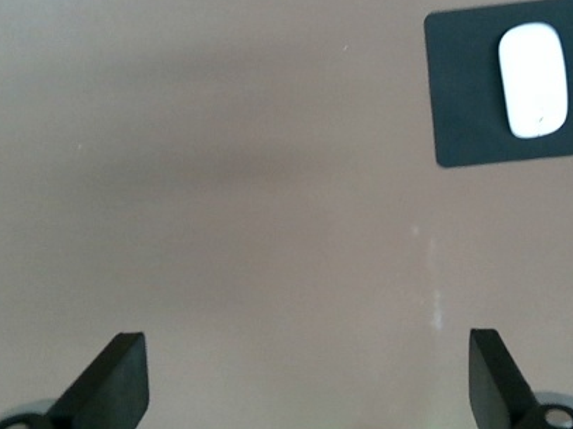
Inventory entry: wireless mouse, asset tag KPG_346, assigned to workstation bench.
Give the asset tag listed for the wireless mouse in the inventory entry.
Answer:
KPG_346
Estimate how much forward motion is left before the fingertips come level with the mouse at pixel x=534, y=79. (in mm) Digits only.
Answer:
380
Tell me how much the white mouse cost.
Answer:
I can't tell the mouse's price from the photo.
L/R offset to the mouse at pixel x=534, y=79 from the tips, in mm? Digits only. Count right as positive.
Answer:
195
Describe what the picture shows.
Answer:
A white computer mouse rests on a dark mouse pad at the upper right of a mostly bare, brownish surface, with two black gripper fingers at the bottom corners.
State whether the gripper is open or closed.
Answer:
The gripper is open, with its two fingers wide apart.
